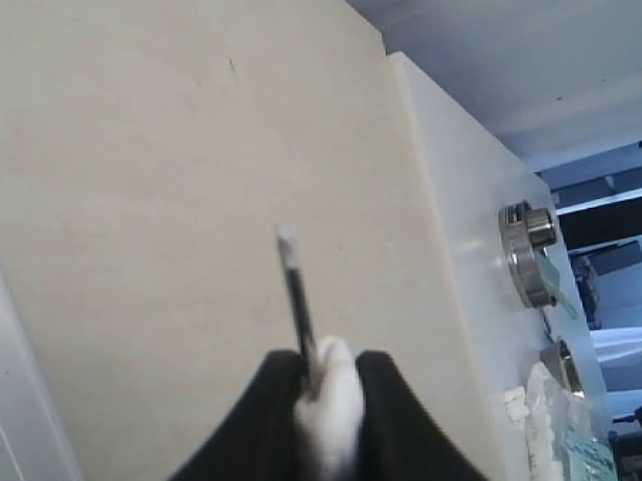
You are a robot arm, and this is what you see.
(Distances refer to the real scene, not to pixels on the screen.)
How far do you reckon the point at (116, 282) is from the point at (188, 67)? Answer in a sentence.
Taking depth into account, the point at (116, 282) and the point at (188, 67) are 18.1cm apart.
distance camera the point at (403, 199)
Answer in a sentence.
Relative to the camera, the point at (403, 199) sits at a depth of 84.2cm.
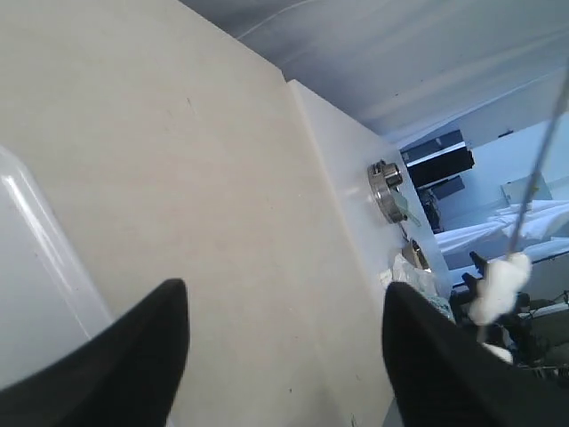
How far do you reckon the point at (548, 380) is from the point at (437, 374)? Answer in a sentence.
Taking depth into account, the point at (548, 380) and the point at (437, 374) are 154.3cm apart.
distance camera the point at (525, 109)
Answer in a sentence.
Relative to the camera, the point at (525, 109) sits at a depth of 383.0cm.
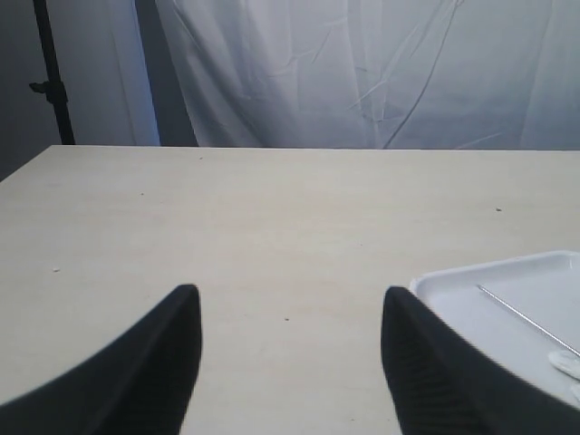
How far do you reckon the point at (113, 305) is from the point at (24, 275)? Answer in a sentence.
Taking depth into account, the point at (113, 305) and the point at (24, 275) are 10.6cm apart.
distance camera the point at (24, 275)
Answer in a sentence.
Relative to the camera, the point at (24, 275) sits at a depth of 41.8cm.
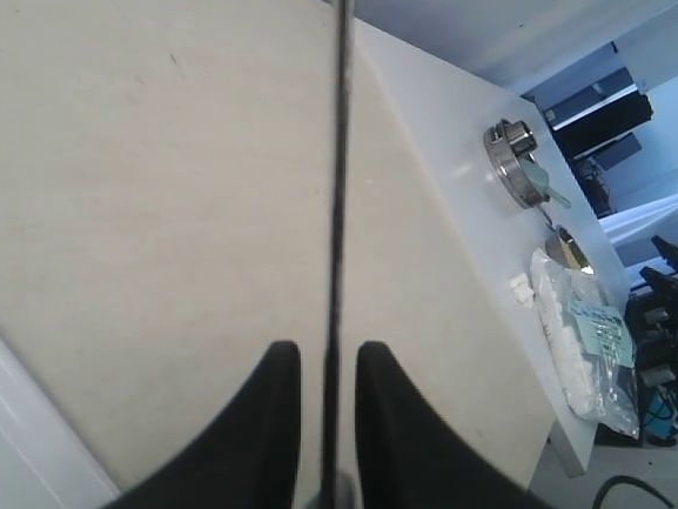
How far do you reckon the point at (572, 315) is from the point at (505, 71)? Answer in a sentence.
Taking depth into account, the point at (572, 315) and the point at (505, 71) are 111.6cm apart.
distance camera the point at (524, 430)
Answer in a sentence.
Relative to the camera, the point at (524, 430) sits at a depth of 72.6cm.
